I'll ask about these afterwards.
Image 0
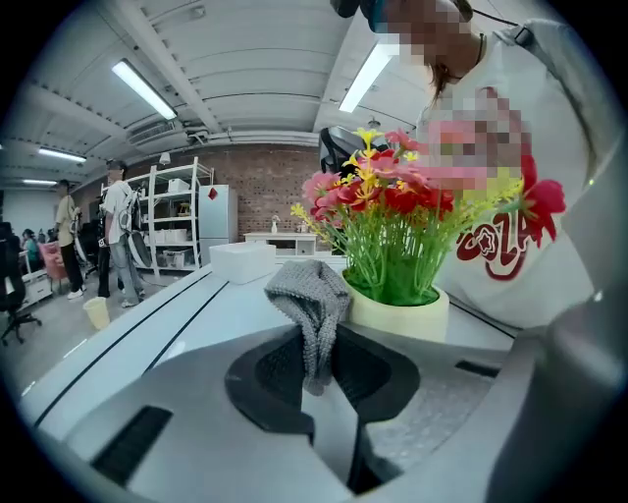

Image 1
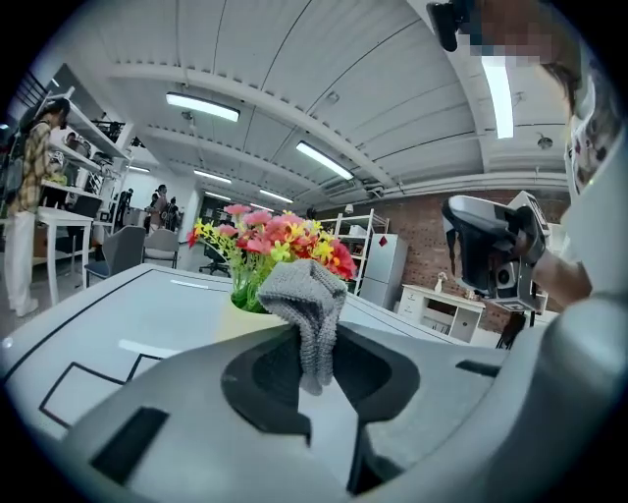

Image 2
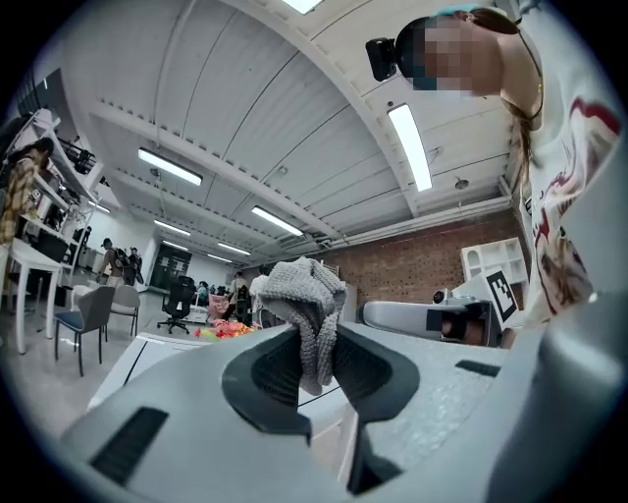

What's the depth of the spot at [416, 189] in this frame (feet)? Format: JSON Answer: {"result_ft": 6.8}
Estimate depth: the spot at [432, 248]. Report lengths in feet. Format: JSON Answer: {"result_ft": 8.0}
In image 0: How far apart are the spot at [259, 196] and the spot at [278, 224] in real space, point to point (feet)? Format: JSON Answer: {"result_ft": 2.2}
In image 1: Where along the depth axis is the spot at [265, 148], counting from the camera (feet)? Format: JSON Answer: {"result_ft": 9.7}
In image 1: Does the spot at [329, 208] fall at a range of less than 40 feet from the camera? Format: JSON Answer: {"result": true}
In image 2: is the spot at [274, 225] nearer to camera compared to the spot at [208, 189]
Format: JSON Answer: {"result": false}
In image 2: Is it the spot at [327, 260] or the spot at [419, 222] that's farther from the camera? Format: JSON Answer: {"result": "spot at [327, 260]"}
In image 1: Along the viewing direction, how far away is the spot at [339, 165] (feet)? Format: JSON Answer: {"result_ft": 8.2}
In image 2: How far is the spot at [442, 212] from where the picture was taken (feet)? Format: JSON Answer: {"result_ft": 7.0}
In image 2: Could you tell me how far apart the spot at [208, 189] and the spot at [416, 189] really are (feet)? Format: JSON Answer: {"result_ft": 13.2}
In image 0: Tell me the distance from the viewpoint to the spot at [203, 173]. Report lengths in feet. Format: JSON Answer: {"result_ft": 7.3}
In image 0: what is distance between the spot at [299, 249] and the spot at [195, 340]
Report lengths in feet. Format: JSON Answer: {"result_ft": 8.8}
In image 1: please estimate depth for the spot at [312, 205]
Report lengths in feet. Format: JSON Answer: {"result_ft": 19.1}
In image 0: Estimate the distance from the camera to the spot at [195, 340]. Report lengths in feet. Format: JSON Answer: {"result_ft": 0.4}
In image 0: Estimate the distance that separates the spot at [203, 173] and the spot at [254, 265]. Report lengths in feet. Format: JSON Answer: {"result_ft": 10.3}
